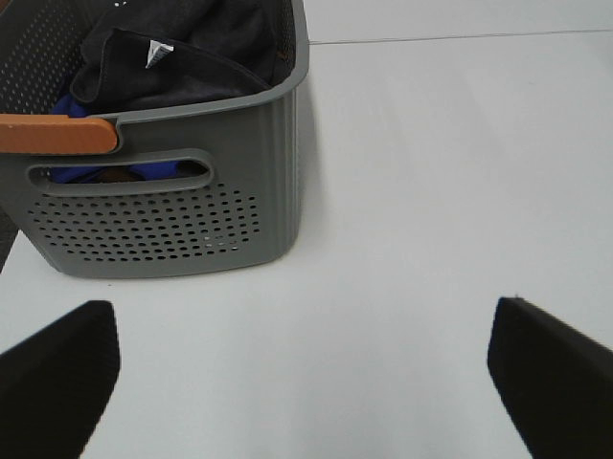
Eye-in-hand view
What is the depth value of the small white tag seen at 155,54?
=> That's 44.7 cm.
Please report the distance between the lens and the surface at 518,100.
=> About 59.6 cm.
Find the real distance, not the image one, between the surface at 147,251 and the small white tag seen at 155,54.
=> Roughly 19.1 cm.
